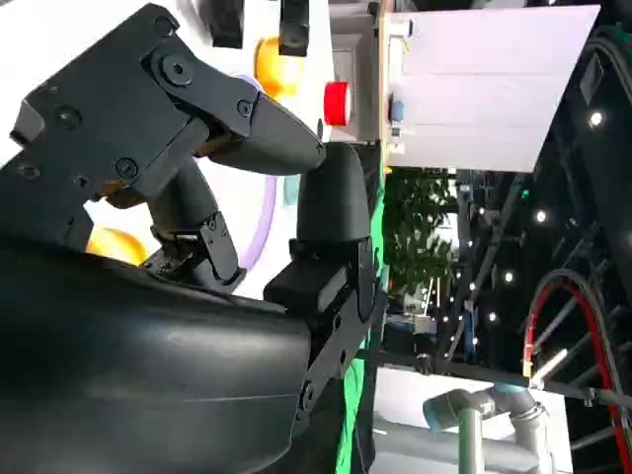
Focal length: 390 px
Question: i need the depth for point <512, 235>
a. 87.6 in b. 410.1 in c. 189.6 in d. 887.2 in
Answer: c.

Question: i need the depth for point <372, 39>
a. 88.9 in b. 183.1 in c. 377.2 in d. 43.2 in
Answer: a.

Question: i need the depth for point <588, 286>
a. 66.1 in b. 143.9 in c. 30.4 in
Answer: b.

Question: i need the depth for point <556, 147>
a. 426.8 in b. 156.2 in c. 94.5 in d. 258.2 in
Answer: b.

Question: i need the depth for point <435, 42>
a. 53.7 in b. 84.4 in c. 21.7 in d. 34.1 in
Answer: b.

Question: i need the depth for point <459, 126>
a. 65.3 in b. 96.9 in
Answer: b.

